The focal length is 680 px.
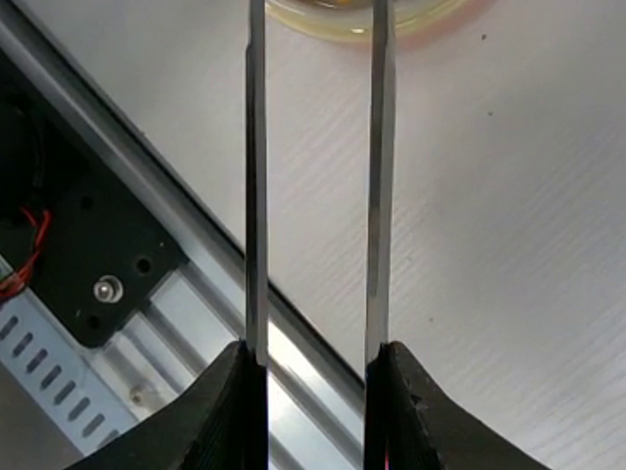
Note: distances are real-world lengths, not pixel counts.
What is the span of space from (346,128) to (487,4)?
7.3 cm

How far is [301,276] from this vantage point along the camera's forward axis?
296 millimetres

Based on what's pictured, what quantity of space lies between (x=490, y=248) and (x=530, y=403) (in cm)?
6.7

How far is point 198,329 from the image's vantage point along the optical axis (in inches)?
12.38

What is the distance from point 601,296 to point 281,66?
0.526 feet

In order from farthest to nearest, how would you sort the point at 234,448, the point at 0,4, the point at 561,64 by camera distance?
1. the point at 0,4
2. the point at 561,64
3. the point at 234,448

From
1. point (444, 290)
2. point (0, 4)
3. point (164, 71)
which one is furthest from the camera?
point (0, 4)

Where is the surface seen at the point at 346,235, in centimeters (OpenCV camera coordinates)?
(1.4, 0.0, 28.8)

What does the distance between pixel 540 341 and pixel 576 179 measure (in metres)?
0.07

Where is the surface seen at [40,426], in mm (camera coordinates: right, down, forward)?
(-142, 99, 349)

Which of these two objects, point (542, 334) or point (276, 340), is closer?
point (542, 334)

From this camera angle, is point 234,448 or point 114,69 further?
point 114,69

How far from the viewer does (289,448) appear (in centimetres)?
30.9

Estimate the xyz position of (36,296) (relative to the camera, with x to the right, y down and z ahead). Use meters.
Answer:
(-0.134, 0.030, 0.331)

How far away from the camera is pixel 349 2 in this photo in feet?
0.73

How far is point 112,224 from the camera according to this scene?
311mm

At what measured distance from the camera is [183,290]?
1.030 feet

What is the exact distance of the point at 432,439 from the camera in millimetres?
88

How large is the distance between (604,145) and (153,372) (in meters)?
0.22

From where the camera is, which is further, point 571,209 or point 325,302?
point 325,302

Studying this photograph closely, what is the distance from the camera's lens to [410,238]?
0.918 feet

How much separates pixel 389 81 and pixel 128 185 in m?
0.13

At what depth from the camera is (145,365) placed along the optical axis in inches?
12.76
